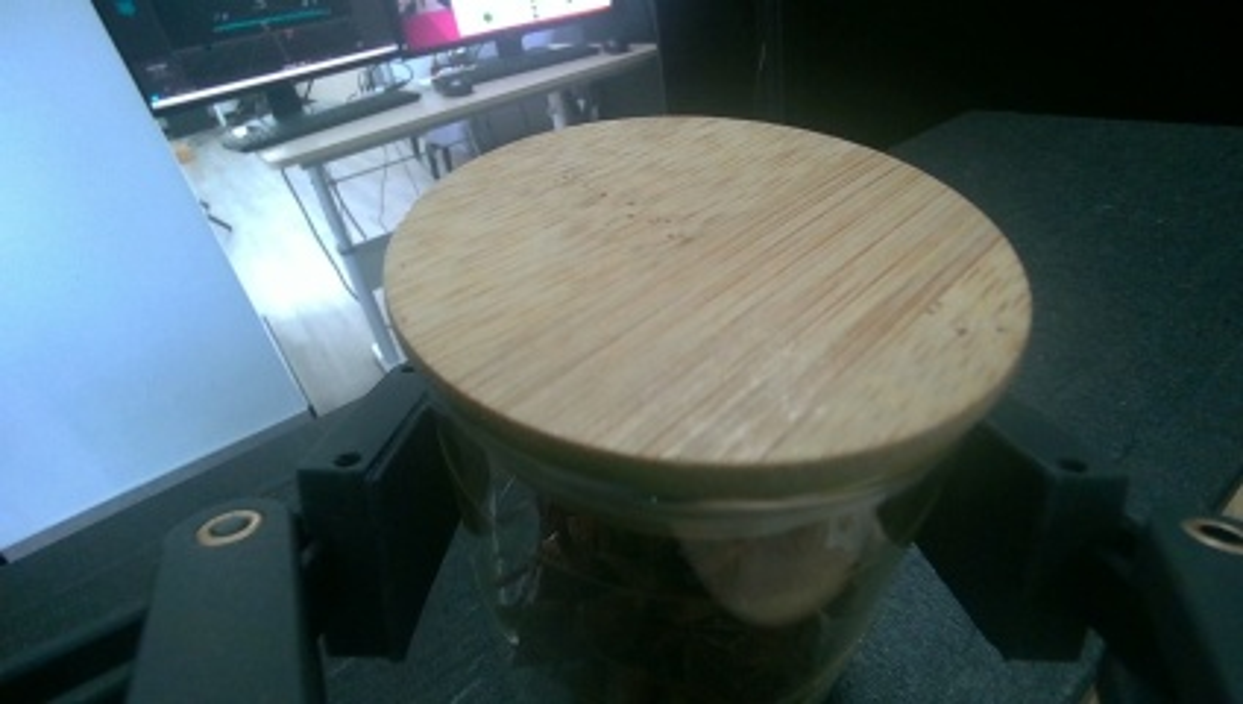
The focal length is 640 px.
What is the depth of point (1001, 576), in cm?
7.4
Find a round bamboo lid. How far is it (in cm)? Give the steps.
Pixel: (710, 303)
Edge pixels: (391, 308), (1027, 308)
Size in the image = 1027 - 391 = 636 px
True size ≈ 6.7 cm
Depth = focal length · true size / size in the image = 640 · 6.7 / 636 = 6.7 cm
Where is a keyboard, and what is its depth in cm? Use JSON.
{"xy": [309, 124], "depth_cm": 147.8}
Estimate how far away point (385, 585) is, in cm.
7.2
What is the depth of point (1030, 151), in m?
0.323
